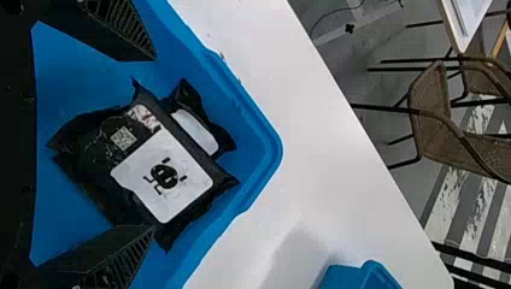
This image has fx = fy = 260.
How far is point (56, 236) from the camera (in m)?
0.216
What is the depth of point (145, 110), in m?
0.201
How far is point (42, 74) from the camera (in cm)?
21.2
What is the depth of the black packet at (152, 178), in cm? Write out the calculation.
Real size ≈ 12.2 cm
Edges: (87, 113), (192, 219)
Apparent size = √((192 − 87)² + (219 − 113)²) = 149 px
Distance = focal length × real size ÷ apparent size = 260 × 12.2 ÷ 149 = 21.3 cm
